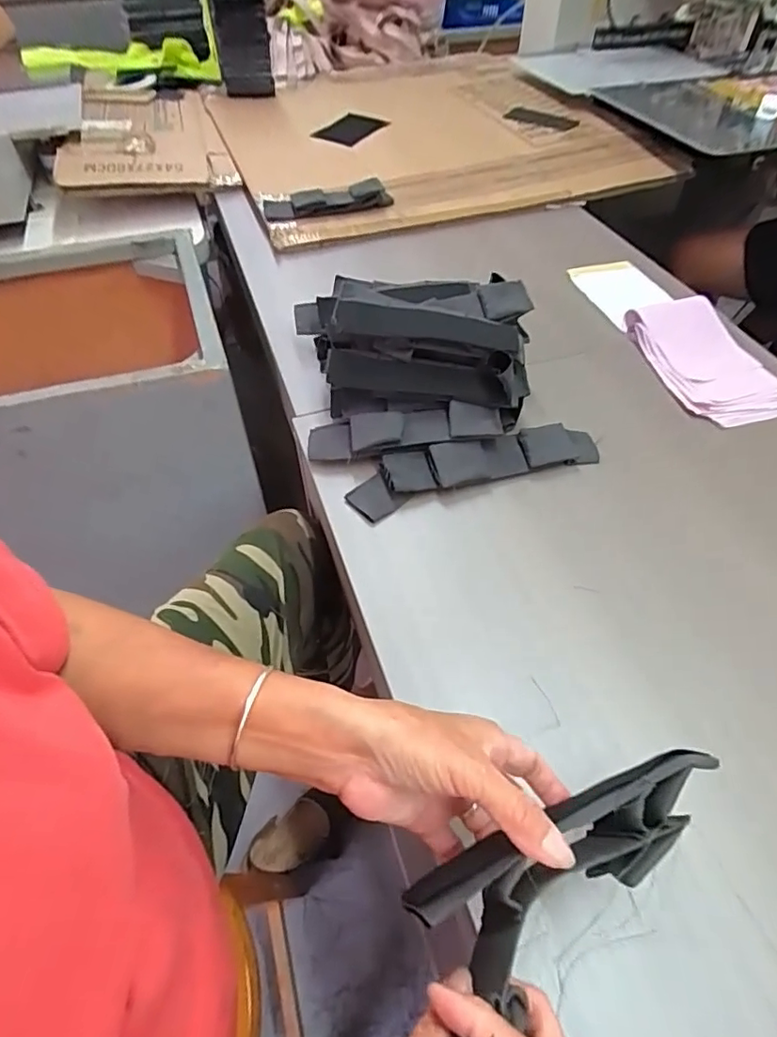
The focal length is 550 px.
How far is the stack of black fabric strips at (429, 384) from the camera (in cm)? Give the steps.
Opposite edges: (308, 455), (600, 455)
Real span ~ 31.8 cm
Span in pixels = 600 - 308 = 292 px
Distance = focal length * real span / span in pixels = 550 * 31.8 / 292 = 59.9 cm
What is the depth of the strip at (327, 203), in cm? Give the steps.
Opposite edges: (263, 214), (388, 191)
Real span ~ 20.8 cm
Span in pixels = sqrt((388 - 263)**2 + (214 - 191)**2) = 127 px
Distance = focal length * real span / span in pixels = 550 * 20.8 / 127 = 90.1 cm
